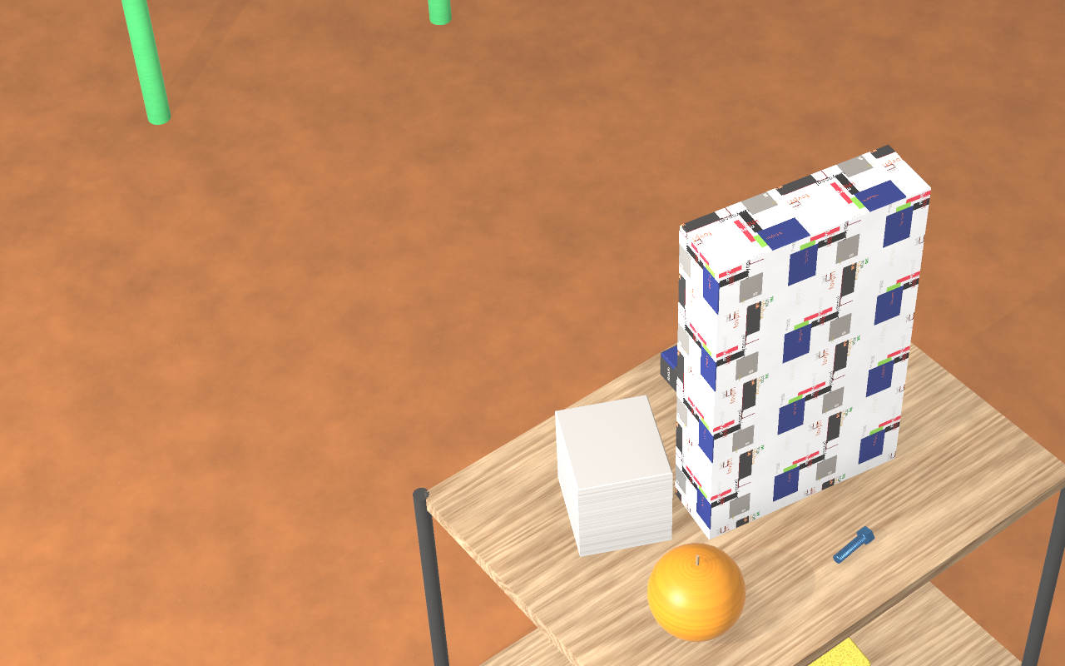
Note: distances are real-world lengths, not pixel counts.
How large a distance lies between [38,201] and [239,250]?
260mm

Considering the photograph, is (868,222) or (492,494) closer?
(868,222)

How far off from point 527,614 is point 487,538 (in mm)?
76

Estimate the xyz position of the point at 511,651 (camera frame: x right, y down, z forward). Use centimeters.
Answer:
(-2.0, 29.6, 192.5)

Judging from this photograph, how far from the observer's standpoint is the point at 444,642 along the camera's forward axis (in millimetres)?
1842

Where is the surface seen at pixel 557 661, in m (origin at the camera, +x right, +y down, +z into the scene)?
(0.023, 0.304, 1.915)

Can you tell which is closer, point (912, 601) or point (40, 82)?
point (912, 601)

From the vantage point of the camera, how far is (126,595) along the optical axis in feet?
6.579

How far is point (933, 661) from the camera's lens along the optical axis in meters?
1.899

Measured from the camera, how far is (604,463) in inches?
63.24

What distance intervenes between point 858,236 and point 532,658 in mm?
615

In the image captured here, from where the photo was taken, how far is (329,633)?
1.964m

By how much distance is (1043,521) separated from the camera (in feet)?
6.643

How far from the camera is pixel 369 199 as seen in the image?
2389 mm

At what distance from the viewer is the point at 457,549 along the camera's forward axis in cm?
202.9

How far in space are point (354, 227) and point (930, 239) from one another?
64.8cm

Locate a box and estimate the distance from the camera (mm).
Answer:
(795, 337), 1533 mm
